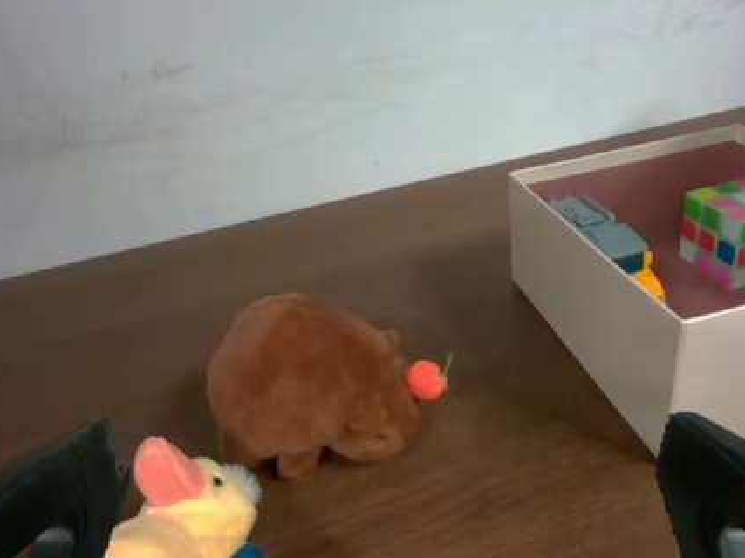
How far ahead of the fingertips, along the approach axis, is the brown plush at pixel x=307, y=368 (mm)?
156mm
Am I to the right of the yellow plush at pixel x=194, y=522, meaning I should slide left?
yes
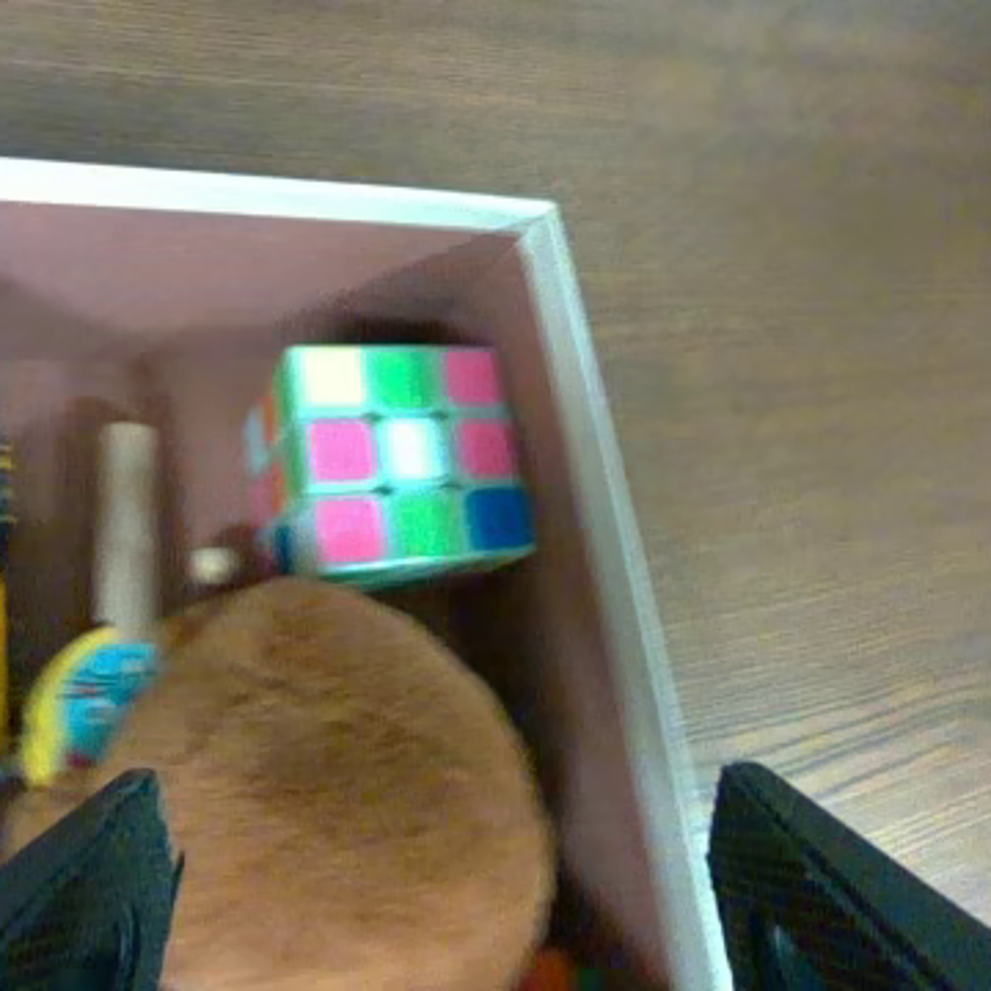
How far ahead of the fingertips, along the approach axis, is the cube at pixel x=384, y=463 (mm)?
127mm
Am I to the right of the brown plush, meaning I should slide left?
yes
